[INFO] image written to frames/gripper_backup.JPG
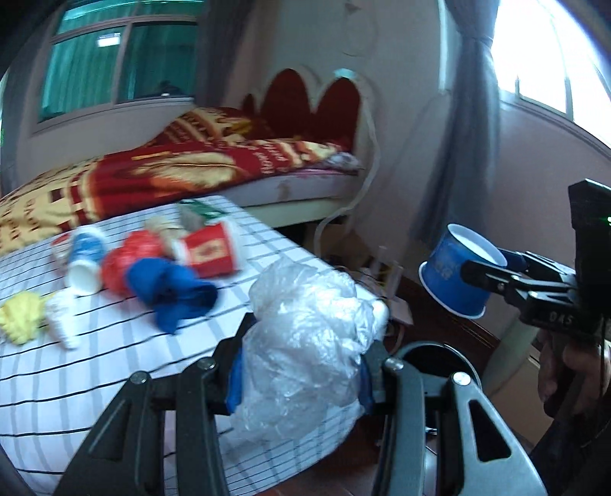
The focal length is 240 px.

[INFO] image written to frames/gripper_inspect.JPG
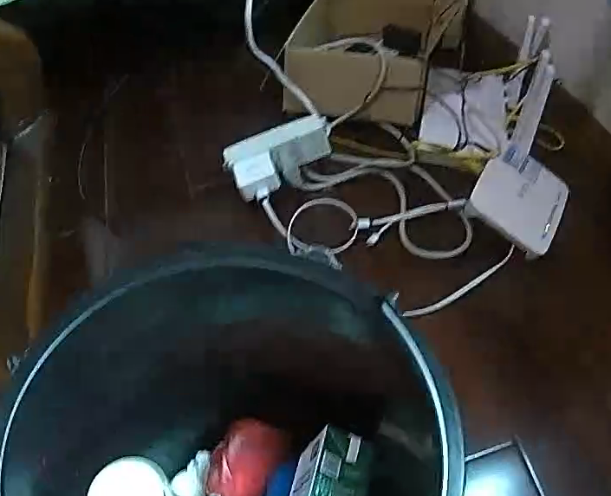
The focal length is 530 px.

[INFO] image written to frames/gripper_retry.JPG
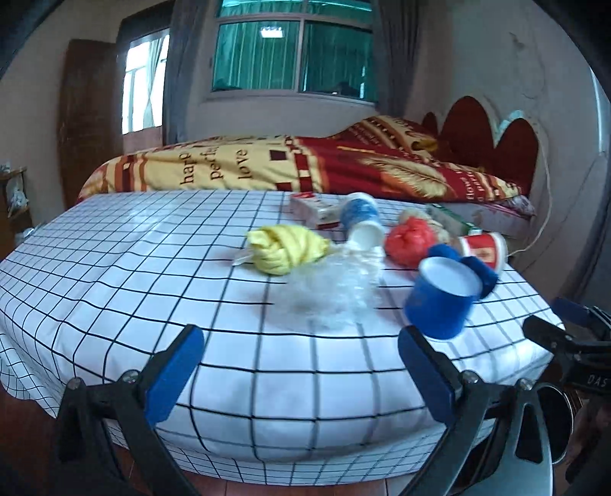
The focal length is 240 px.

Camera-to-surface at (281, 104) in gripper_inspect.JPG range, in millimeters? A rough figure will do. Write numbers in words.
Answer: eight hundred twenty-two millimetres
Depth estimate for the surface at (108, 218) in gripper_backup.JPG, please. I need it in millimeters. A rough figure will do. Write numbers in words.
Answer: four hundred thirty-four millimetres
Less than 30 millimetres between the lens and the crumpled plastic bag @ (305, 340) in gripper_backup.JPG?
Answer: no
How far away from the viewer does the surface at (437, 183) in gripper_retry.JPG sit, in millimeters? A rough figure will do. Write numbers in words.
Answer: six hundred twenty-two millimetres
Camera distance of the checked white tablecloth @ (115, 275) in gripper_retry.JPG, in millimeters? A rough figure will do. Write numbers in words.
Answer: two hundred thirty-six millimetres
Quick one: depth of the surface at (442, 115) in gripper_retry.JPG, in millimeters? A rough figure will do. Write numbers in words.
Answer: one thousand three hundred forty-four millimetres
